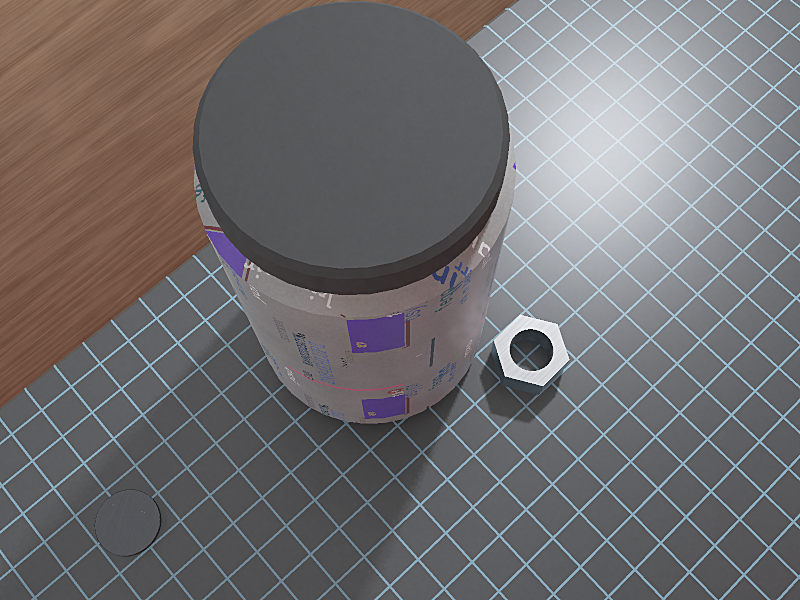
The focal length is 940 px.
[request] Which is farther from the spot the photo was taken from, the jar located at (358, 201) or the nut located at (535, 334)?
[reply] nut
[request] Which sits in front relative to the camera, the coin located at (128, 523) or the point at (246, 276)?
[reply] point at (246, 276)
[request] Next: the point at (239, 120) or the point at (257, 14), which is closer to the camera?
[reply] point at (239, 120)
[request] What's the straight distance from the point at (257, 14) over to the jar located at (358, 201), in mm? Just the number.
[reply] 517
